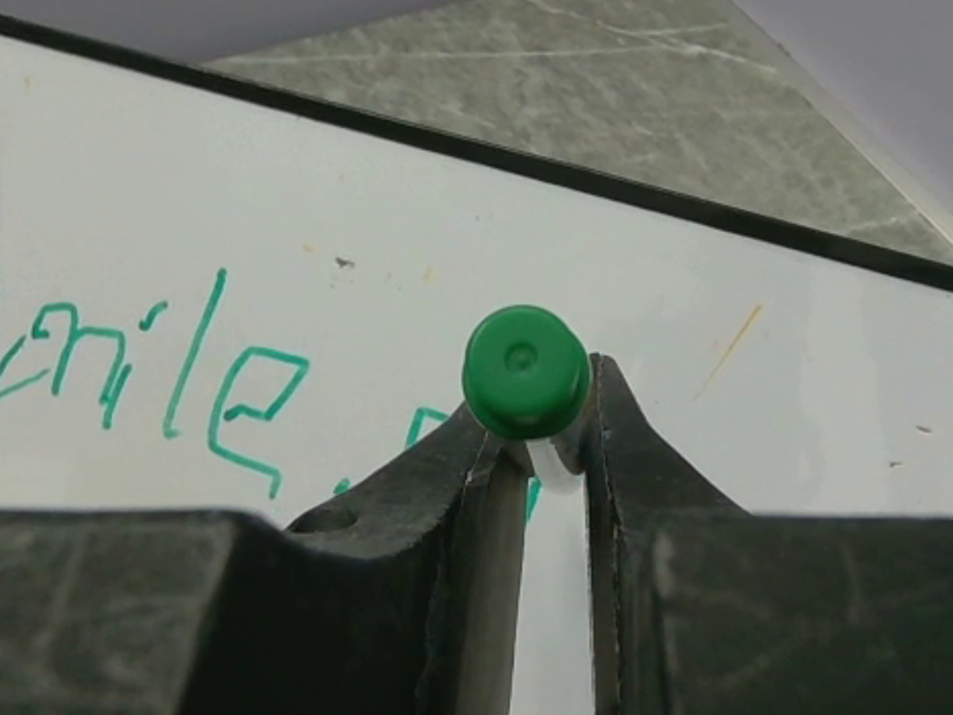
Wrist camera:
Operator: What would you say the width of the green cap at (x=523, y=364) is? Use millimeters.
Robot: Roughly 15 mm
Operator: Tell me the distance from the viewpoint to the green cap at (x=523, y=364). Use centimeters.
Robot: Roughly 9.5 cm
